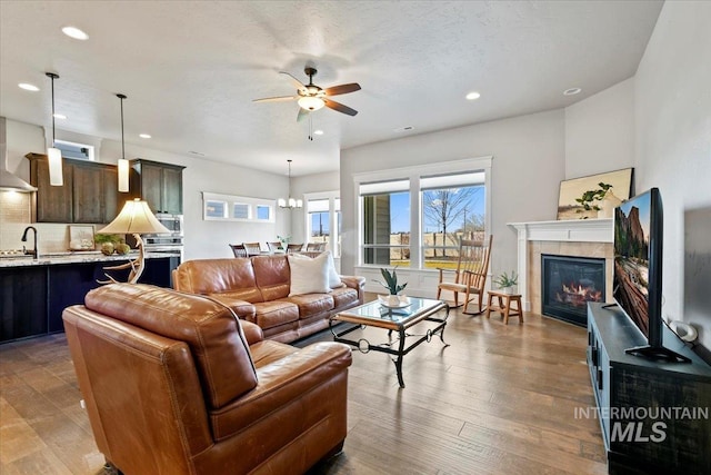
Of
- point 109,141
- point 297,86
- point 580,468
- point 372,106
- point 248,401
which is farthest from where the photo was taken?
point 109,141

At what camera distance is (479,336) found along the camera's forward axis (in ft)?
11.9

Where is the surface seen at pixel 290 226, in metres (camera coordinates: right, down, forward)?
(-2.00, -0.34, 9.91)

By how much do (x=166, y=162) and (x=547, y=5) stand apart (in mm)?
6868

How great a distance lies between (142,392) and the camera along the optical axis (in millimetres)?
1098

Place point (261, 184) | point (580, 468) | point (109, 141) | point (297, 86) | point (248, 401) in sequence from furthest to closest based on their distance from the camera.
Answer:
point (261, 184)
point (109, 141)
point (297, 86)
point (580, 468)
point (248, 401)

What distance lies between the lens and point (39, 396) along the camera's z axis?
2.35 metres

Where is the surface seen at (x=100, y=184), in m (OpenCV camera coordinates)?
(-4.52, -0.94, 5.69)

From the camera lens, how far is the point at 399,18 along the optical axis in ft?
8.84

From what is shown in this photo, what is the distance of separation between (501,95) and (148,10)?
389 centimetres

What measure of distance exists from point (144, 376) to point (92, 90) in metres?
4.52

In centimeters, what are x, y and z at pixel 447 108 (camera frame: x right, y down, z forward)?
(132, -185, 462)

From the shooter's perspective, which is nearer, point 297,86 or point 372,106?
point 297,86

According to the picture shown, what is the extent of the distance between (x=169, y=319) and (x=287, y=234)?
8855 millimetres

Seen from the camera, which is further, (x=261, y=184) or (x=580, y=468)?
(x=261, y=184)

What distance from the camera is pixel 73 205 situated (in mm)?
5363

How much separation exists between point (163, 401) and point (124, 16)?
3.11 meters

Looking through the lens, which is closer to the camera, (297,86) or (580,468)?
(580,468)

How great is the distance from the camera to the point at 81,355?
1409 mm

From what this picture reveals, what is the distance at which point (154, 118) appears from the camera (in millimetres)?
4977

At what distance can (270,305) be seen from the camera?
10.7 feet

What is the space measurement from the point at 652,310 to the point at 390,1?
2.66 m

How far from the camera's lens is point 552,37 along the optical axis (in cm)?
297
